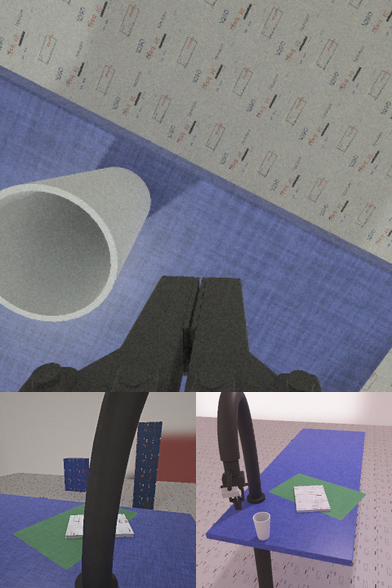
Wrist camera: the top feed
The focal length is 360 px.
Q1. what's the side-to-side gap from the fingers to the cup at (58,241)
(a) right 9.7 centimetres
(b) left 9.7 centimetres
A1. b

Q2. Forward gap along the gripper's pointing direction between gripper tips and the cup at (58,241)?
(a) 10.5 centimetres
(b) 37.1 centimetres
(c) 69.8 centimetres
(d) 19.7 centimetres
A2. a

